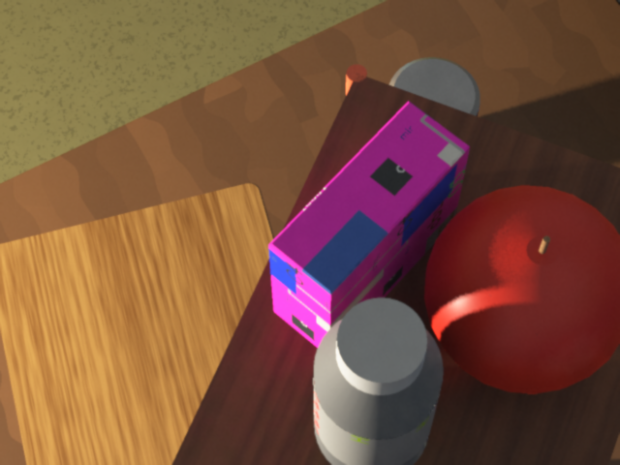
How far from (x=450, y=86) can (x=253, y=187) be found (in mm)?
190

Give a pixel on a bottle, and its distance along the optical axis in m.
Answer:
(376, 386), 0.464 m

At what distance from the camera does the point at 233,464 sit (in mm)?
548

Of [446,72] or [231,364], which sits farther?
[446,72]

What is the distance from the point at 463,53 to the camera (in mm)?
1149

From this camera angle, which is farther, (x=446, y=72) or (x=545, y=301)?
(x=446, y=72)

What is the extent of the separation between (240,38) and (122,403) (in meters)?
1.215

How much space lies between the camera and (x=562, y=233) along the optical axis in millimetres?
509

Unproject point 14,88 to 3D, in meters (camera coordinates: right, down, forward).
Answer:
(-0.448, -0.218, 2.130)

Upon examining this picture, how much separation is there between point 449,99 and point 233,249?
208 millimetres

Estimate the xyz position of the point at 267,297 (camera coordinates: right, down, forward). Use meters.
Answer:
(-0.017, 0.027, 0.577)

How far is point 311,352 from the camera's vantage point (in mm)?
567

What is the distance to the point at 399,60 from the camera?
1.146 meters

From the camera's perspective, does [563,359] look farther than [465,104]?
No

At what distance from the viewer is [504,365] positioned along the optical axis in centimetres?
51.3

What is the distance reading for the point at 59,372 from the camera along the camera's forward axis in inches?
40.82

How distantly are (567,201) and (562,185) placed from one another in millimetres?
77

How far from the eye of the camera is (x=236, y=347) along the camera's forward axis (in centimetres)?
56.8
